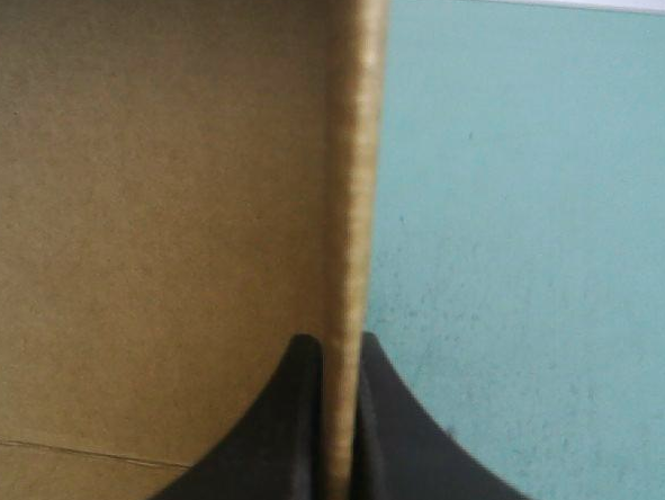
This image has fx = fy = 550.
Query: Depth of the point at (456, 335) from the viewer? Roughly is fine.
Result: 36 cm.
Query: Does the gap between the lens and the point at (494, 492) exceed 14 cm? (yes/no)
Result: No.
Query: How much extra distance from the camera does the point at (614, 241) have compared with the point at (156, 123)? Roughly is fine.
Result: 23 cm.
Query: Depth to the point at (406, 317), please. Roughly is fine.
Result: 37 cm.
